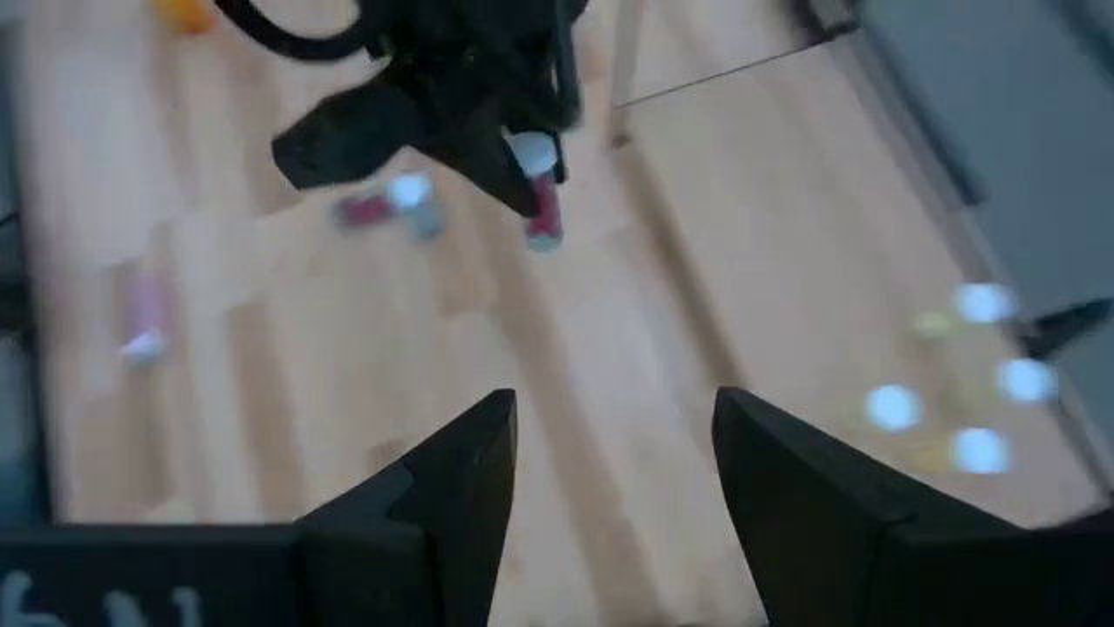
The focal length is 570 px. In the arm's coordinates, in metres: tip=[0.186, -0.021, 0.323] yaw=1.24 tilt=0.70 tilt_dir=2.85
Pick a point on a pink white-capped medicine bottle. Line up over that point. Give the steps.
Pink white-capped medicine bottle: pixel (531, 145)
Where the gripper would land: (592, 487)
Offset right in the picture ≈ -0.030 m
Offset up in the picture ≈ 0.152 m
Picture right, in the arm's axes = (cos(yaw), sin(yaw)) = (cos(1.24), sin(1.24)) = (0.325, 0.946)
Picture up, in the arm's axes = (-sin(yaw), cos(yaw)) = (-0.946, 0.325)
Move = offset right × picture right + offset up × picture up = -0.030 × (0.325, 0.946) + 0.152 × (-0.946, 0.325) = (-0.154, 0.021) m
Target = tip + move = (0.186, -0.021) + (-0.154, 0.021) = (0.032, 0.000) m
Distance to move = √((-0.154)² + 0.021²) = 0.155 m
Lined up before moving (within 0.02 m)? 0.155 ≥ 0.02, so no
